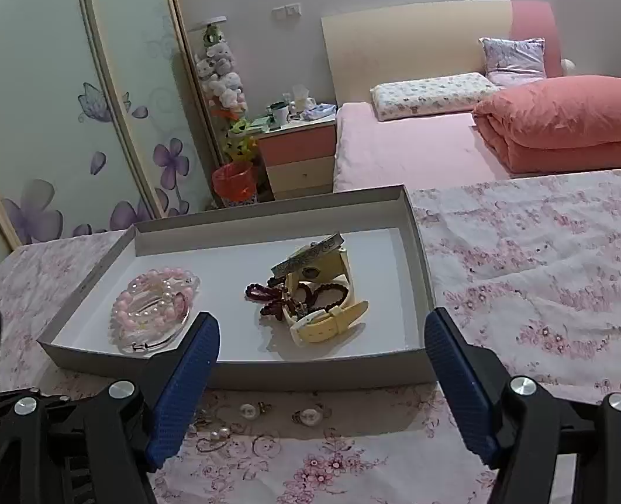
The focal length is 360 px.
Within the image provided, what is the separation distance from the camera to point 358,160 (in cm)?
131.8

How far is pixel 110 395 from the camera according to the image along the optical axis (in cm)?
7.2

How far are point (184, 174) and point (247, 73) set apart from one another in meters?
0.757

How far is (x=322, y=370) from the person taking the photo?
0.197 m

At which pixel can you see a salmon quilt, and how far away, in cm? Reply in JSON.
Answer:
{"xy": [569, 124], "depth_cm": 83.2}

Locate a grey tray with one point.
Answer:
[417,253]

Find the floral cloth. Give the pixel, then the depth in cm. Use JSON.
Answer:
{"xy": [587, 311], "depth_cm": 19.9}

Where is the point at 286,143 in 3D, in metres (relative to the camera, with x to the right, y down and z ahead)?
(-0.137, -0.600, 1.935)

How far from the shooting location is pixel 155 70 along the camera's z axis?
166.4 cm

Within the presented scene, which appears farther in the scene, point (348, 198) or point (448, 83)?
point (448, 83)

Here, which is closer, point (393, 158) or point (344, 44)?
point (393, 158)

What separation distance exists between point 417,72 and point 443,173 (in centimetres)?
111.5

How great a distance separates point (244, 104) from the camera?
6.690 feet

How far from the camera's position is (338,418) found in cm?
19.5

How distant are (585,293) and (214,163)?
2.395 m

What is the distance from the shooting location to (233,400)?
0.220 meters

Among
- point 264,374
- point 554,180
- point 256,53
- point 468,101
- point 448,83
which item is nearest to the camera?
point 264,374

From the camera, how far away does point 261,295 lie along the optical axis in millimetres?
298

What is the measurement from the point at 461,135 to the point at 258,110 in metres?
1.352

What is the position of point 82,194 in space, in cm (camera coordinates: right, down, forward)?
(-90.4, -20.9, 120.7)
